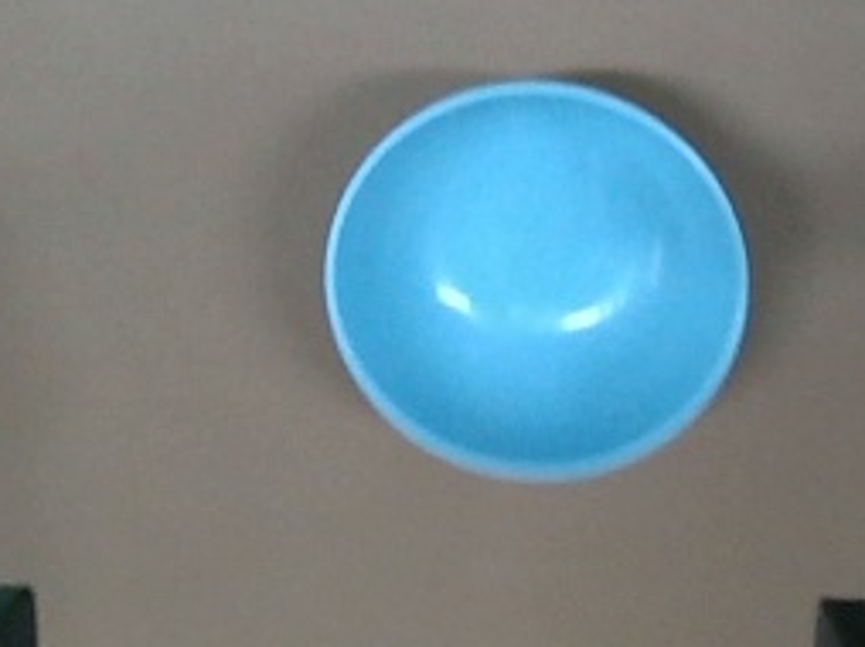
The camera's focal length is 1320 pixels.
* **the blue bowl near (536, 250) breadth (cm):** 14
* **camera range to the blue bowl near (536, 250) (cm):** 47
